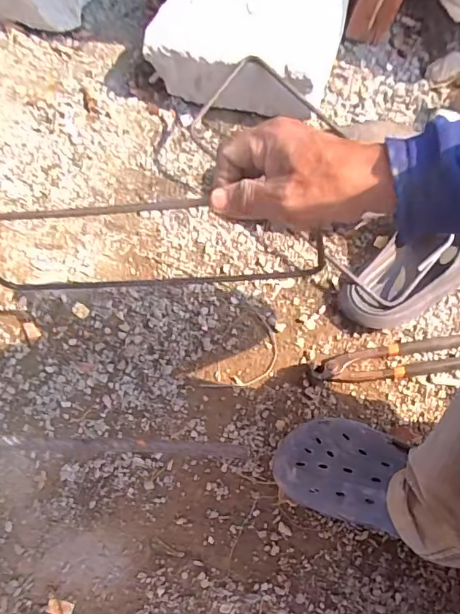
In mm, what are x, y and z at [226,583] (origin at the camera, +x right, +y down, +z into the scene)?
(-4, 296, 451)

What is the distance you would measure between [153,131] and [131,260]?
209 millimetres

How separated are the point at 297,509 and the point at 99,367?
0.296 metres

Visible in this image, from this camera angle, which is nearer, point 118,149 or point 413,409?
point 413,409

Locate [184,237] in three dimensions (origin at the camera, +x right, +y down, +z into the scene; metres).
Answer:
(-0.060, -0.079, 0.674)

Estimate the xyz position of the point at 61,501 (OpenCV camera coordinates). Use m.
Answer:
(-0.194, 0.225, 0.505)

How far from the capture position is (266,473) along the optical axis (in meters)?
0.512

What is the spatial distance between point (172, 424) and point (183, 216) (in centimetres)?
29.2

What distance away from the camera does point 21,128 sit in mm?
751

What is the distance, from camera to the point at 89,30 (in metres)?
0.846

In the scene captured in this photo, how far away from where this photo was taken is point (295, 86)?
0.689 meters

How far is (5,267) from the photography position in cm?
65.1

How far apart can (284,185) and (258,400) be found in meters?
0.274

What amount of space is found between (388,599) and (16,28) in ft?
3.074

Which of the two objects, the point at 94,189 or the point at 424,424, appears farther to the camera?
the point at 94,189

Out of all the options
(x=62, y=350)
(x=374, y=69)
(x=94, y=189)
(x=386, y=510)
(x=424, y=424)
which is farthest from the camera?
(x=374, y=69)

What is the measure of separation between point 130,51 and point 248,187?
54.0 cm

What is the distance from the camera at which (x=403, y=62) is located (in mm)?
826

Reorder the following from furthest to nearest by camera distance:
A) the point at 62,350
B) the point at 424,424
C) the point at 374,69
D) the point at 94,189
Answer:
the point at 374,69
the point at 94,189
the point at 62,350
the point at 424,424

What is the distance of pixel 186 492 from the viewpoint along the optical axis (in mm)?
504

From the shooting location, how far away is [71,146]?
739 millimetres

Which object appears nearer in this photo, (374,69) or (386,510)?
(386,510)

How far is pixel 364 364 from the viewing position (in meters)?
0.582
